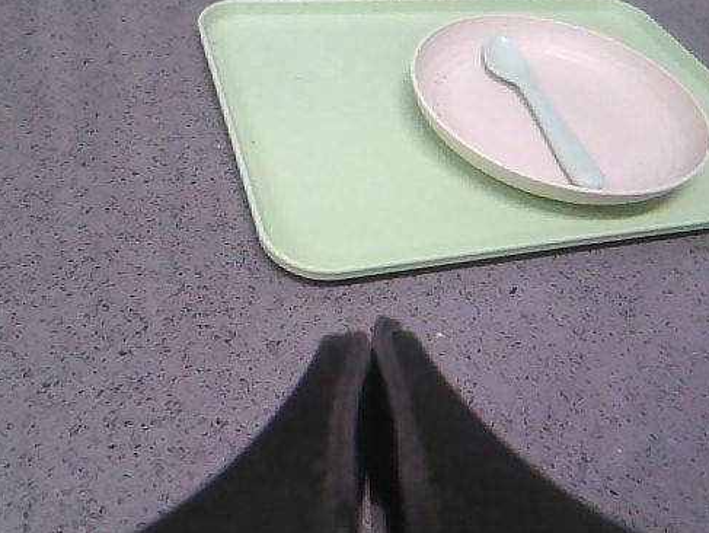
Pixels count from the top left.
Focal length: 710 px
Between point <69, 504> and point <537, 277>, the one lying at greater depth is point <537, 277>.
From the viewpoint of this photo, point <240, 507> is 7.1 cm away.
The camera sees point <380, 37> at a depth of 52.6 cm.
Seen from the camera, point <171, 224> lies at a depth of 37.2 cm.
